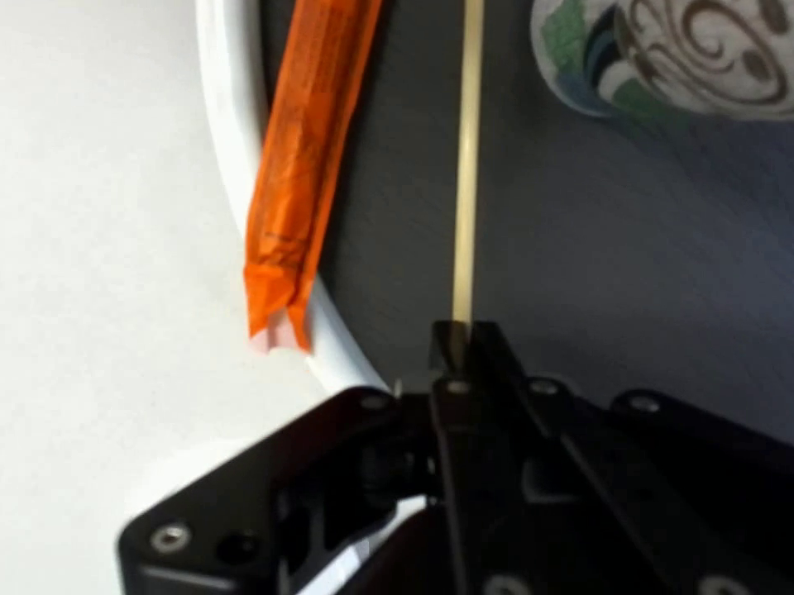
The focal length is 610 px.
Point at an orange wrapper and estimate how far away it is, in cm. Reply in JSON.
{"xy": [318, 126], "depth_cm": 18.4}
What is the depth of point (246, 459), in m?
0.103
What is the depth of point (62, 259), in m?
0.210
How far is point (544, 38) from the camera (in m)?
0.198
